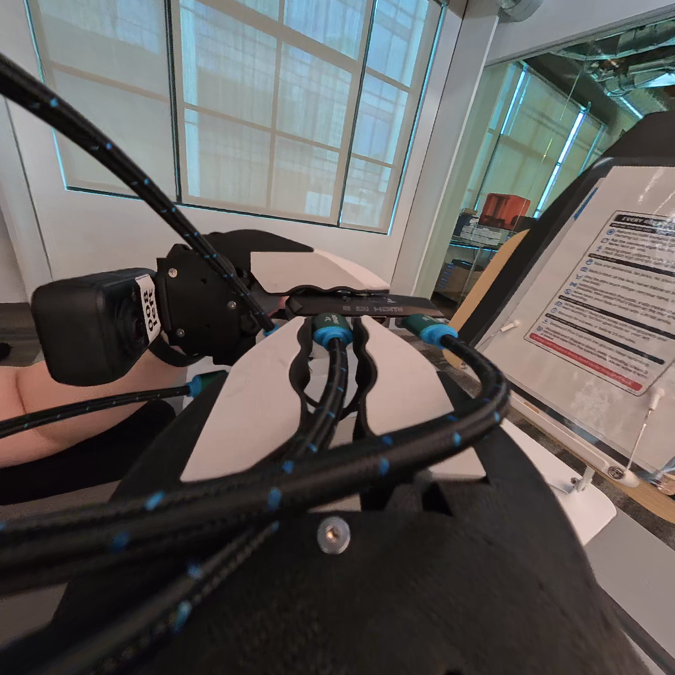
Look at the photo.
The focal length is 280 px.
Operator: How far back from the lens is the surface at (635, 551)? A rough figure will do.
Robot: around 36 centimeters
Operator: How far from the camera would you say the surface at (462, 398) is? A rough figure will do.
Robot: around 8 centimeters
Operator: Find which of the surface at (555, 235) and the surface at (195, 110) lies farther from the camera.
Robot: the surface at (195, 110)
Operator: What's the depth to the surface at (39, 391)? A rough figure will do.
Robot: around 29 centimeters
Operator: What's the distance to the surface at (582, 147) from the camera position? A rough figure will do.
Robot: around 443 centimeters
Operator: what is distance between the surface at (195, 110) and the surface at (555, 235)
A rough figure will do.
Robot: around 278 centimeters
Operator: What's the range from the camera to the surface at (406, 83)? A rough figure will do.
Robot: around 281 centimeters
